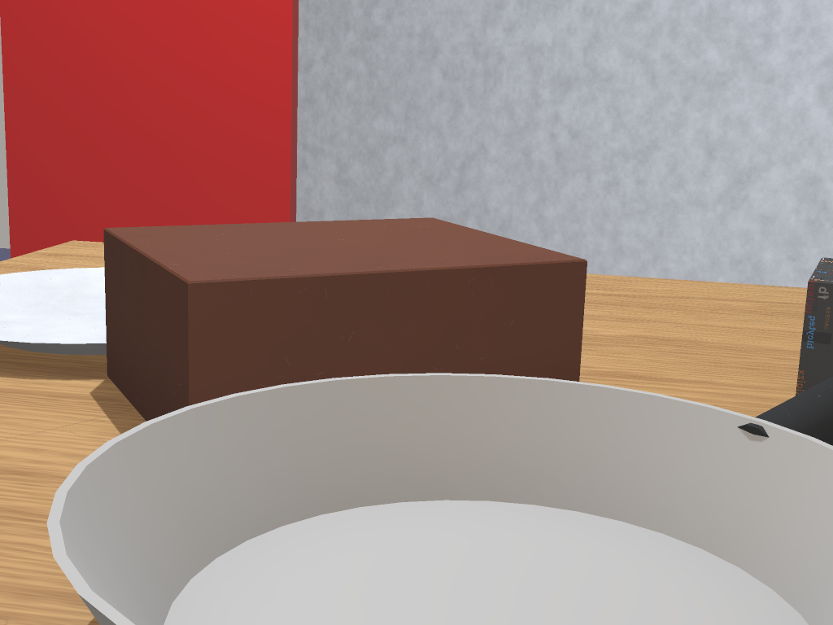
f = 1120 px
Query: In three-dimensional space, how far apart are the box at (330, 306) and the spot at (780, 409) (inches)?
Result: 7.0 inches.
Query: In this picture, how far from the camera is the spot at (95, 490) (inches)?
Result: 12.4 inches.
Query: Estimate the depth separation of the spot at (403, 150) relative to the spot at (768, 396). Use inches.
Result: 145.0 inches.
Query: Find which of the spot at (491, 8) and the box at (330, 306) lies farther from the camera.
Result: The spot at (491, 8).
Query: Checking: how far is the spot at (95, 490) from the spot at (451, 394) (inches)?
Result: 6.0 inches.
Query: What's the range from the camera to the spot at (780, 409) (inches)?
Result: 15.3 inches.
